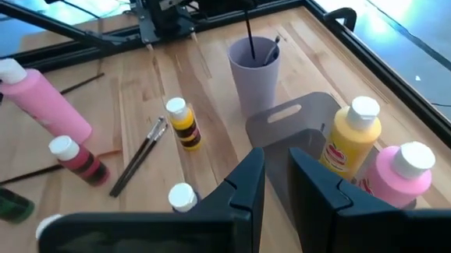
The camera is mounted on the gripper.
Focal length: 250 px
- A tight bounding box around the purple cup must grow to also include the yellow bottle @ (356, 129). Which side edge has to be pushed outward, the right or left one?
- right
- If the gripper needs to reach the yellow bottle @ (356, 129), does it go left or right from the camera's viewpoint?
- right
